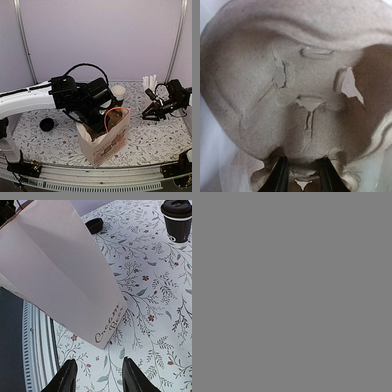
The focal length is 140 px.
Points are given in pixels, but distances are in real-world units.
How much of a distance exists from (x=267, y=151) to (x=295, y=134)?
0.026m

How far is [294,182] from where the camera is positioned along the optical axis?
8.8 centimetres

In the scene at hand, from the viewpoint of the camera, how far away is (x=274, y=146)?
0.335ft

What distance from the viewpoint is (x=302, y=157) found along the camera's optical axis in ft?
0.299

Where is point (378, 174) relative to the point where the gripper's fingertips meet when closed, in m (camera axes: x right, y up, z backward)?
(0.136, -0.089, -0.088)

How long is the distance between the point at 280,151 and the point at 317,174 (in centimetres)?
3.3

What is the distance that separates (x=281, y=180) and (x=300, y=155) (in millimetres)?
29

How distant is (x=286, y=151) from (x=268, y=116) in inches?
1.25

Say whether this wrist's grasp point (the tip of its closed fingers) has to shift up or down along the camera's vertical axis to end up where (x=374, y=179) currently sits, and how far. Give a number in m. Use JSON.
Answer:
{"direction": "down", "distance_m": 0.101}

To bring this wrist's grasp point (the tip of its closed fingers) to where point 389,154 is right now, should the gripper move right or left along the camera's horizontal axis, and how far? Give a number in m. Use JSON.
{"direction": "right", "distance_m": 0.146}

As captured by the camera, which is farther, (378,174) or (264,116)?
(378,174)

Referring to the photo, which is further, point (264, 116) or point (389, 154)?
point (389, 154)

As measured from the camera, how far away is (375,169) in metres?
0.179

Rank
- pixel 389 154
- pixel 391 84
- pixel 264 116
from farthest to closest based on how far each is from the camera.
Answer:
pixel 389 154, pixel 264 116, pixel 391 84

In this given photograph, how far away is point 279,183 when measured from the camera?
64mm

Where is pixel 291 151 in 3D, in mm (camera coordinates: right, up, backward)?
(-3, -41, -96)

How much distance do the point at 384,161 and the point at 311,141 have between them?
0.566 feet

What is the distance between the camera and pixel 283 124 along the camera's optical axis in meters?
0.109

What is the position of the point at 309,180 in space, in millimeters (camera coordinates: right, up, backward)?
(9, -64, -88)

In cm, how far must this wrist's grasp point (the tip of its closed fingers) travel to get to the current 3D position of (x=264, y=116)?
4.8

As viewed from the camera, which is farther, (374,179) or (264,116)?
(374,179)

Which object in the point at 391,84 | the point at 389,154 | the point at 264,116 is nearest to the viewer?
the point at 391,84

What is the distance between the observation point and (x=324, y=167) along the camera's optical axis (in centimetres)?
7.7

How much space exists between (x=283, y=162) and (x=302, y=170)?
17 mm

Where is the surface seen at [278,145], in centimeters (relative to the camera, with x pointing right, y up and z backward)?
(-1.4, -3.9, -10.3)

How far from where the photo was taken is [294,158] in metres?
0.091

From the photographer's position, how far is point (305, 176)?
88mm
